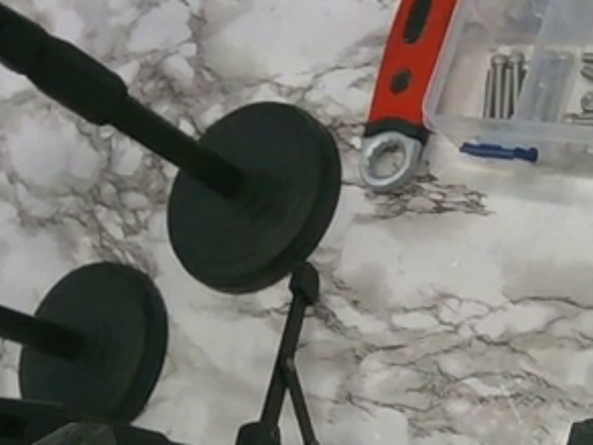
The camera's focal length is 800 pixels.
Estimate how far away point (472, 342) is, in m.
0.359
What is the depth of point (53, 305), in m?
0.478
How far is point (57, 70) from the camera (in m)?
0.321
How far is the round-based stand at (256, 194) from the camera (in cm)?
42.7
